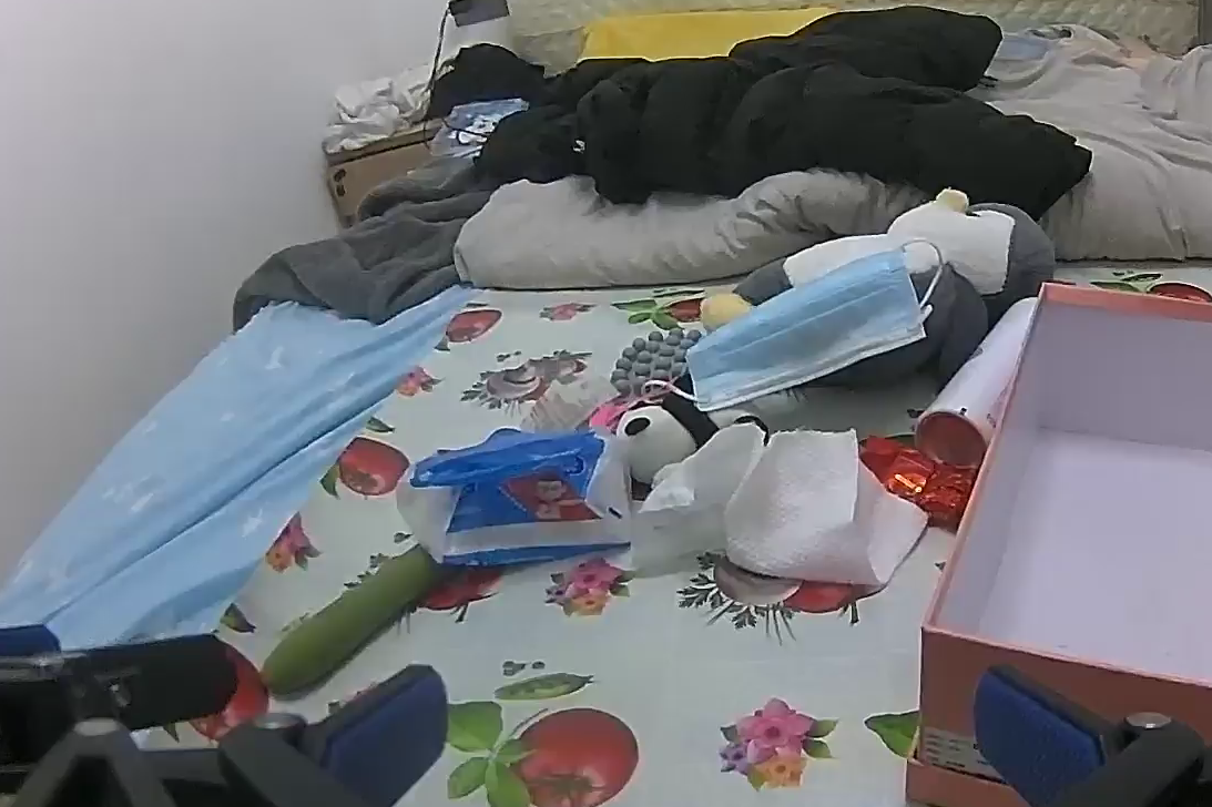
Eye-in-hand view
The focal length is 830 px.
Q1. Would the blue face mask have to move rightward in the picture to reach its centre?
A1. no

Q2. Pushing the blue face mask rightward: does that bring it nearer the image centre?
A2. no

